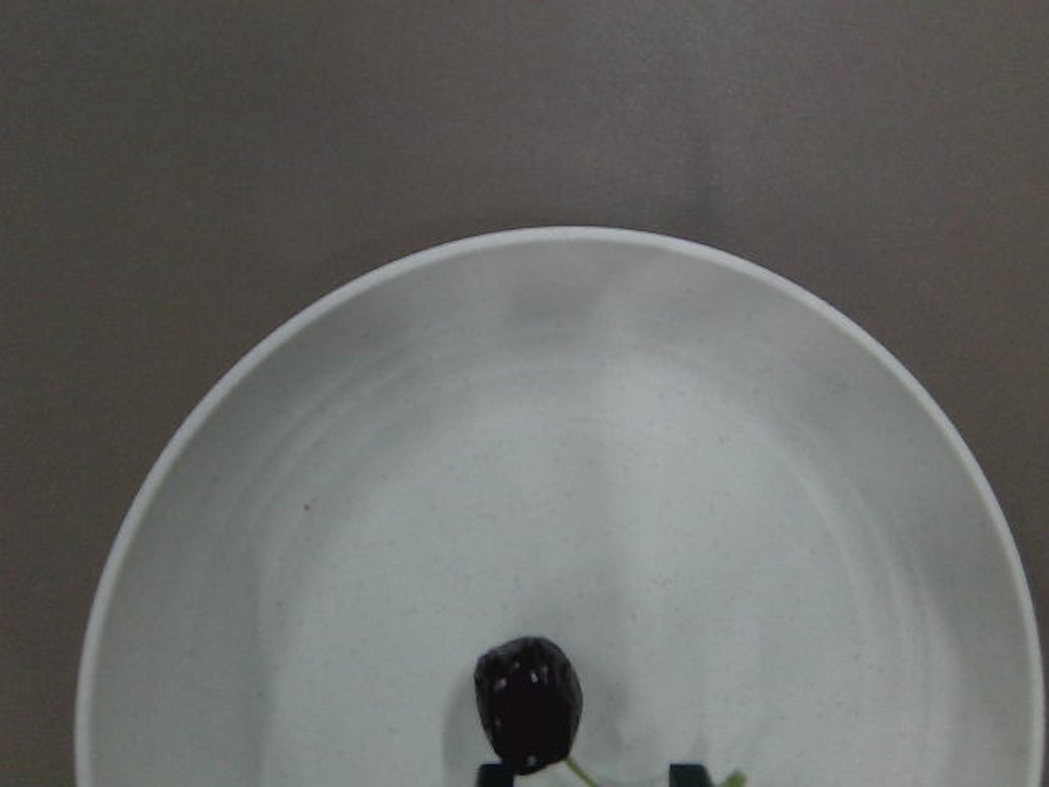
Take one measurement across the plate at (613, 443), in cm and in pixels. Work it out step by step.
True size ≈ 17.9 cm
Edges: (131, 507), (997, 507)
Size in the image = 997 - 131 = 866 px
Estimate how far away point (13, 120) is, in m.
0.183
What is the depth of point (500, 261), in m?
0.162
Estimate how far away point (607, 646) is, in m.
0.181
